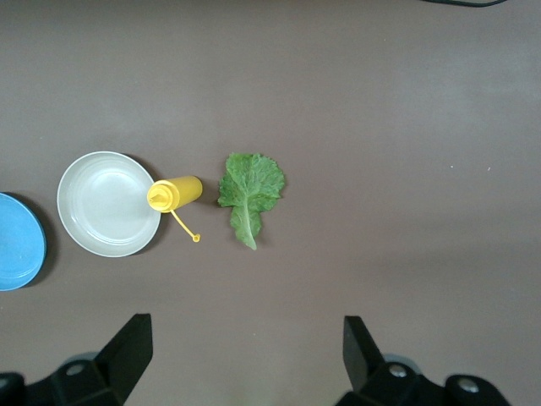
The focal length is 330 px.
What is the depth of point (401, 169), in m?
0.58
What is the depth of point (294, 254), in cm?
61.9
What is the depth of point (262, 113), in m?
0.58
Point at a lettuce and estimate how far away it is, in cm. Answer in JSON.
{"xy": [249, 190], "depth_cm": 58.3}
